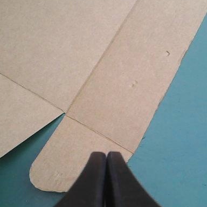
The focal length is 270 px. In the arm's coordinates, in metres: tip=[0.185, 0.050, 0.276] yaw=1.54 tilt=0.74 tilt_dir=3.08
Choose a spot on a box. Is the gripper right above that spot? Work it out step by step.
Box: at (66, 65)
Spot straight below the gripper: (97, 191)
Error right in the picture ≈ -0.044 m
Error up in the picture ≈ 0.154 m
Picture right, in the arm's axes = (cos(yaw), sin(yaw)) = (cos(1.54), sin(1.54)) = (0.031, 1.000)
Picture up, in the arm's axes = (-sin(yaw), cos(yaw)) = (-1.000, 0.031)
Move = error right · picture right + error up · picture up = -0.044 · (0.031, 1.000) + 0.154 · (-1.000, 0.031) = (-0.155, -0.039) m
New position = tip + move = (0.185, 0.050) + (-0.155, -0.039) = (0.030, 0.011) m
Distance to move = √((-0.155)² + (-0.039)²) = 0.160 m
Lined up (within 0.02 m)? 0.160 ≥ 0.02, so no
